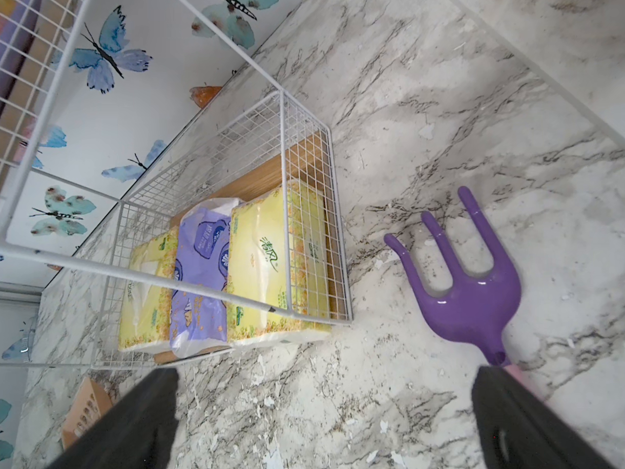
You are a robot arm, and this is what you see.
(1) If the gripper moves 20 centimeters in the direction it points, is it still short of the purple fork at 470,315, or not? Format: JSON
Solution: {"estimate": false}
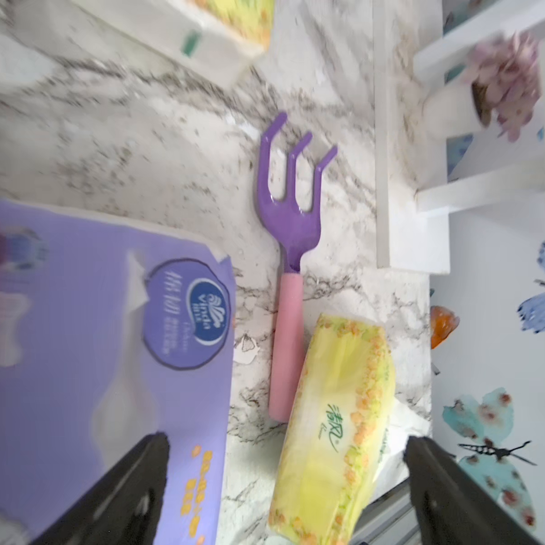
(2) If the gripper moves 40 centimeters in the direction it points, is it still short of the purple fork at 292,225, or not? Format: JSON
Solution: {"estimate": false}
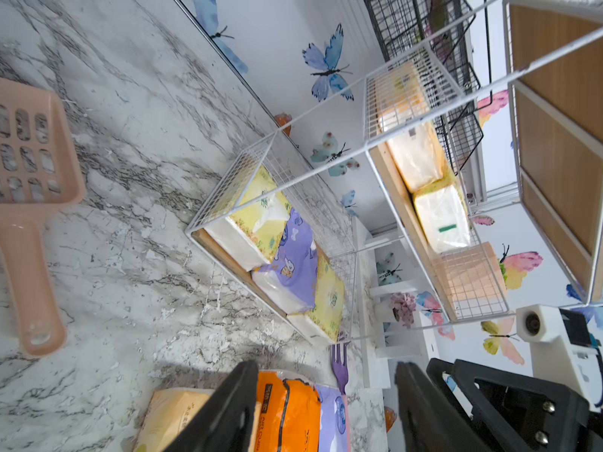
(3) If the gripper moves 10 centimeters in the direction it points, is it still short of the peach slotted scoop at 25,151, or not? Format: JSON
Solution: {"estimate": true}
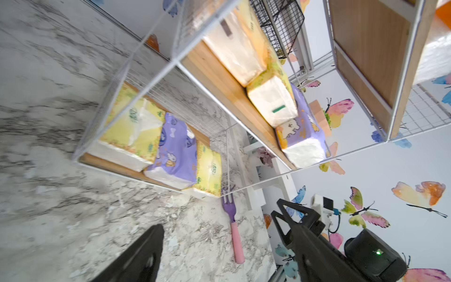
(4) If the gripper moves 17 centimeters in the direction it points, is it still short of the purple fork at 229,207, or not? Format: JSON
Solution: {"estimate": true}
